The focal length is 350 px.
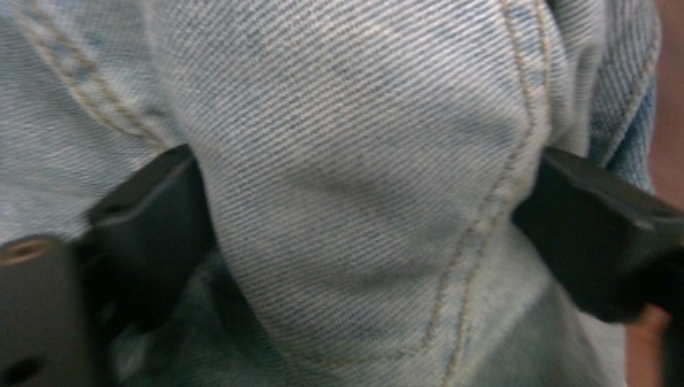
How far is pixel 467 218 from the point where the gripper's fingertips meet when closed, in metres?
0.037

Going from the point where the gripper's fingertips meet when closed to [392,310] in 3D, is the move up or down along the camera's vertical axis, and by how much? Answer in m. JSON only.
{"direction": "down", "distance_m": 0.033}

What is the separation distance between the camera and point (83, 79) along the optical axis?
3.46 inches

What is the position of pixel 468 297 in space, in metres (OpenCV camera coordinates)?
(0.033, 0.027, 0.090)

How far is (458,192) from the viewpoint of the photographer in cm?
7.6

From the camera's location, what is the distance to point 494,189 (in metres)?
0.081

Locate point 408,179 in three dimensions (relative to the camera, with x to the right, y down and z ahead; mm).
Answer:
(14, -3, 72)

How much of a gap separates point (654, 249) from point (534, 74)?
40mm

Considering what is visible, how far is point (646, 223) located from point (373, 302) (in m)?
0.056

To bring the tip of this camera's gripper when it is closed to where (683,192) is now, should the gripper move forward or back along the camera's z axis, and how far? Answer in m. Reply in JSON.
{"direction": "forward", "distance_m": 0.023}

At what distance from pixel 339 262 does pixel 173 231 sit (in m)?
0.036

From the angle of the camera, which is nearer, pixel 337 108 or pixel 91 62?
pixel 337 108

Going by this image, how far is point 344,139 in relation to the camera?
0.221 ft

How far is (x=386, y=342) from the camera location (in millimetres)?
85

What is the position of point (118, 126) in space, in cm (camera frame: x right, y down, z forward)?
(-5.9, -1.8, 9.2)

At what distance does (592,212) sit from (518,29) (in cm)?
4.1

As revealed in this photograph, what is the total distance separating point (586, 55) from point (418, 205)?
0.056 metres

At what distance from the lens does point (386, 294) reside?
0.083 metres

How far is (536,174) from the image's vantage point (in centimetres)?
8.6

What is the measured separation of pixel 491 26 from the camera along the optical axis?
68mm

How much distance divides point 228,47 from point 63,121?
0.061 m

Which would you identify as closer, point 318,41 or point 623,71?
point 318,41

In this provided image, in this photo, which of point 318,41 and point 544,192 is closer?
point 318,41

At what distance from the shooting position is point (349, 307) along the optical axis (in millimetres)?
82

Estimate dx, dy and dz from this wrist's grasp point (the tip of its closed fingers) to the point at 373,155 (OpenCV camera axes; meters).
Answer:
(0.001, -0.003, -0.039)
